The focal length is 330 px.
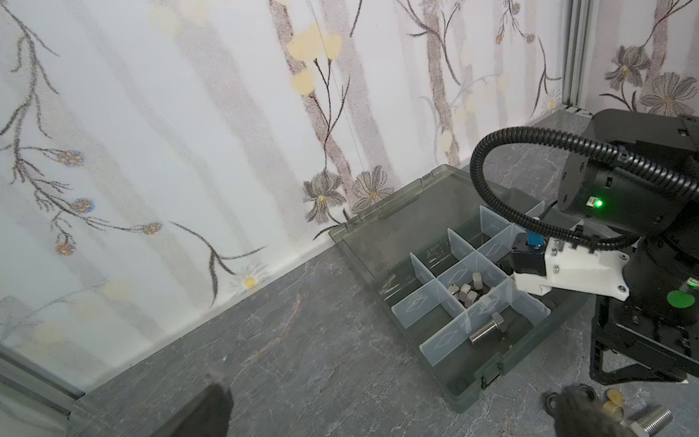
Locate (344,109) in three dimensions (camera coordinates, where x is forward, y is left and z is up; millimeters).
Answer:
(573, 4, 181)

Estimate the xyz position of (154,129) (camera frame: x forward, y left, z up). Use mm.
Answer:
(480, 263, 115)

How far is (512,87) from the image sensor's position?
70.4 centimetres

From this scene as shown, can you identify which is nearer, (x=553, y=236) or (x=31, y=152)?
(x=553, y=236)

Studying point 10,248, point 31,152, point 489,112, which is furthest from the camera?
point 489,112

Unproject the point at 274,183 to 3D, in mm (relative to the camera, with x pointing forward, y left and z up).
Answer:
(582, 124, 57)

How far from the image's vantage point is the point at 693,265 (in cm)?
18.1

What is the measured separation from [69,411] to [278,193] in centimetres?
43.6

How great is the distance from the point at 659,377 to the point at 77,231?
0.676 metres

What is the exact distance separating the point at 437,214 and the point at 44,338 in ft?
2.092

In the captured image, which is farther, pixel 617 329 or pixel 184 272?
pixel 184 272

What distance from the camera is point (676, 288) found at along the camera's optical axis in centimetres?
19.4

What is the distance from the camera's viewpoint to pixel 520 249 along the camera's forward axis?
278mm

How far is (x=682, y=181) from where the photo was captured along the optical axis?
0.152 m

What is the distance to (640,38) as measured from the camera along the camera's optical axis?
58.8cm

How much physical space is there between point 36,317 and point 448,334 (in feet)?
1.898

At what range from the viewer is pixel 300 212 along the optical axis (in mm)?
627

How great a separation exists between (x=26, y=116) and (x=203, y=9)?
0.234m

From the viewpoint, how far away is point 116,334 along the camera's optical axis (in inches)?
22.66

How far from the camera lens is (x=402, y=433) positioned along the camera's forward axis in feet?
1.184

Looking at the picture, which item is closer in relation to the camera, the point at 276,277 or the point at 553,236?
the point at 553,236

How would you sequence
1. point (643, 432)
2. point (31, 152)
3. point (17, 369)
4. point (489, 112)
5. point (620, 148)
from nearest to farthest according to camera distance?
point (620, 148) → point (643, 432) → point (31, 152) → point (17, 369) → point (489, 112)

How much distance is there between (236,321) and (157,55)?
380 mm
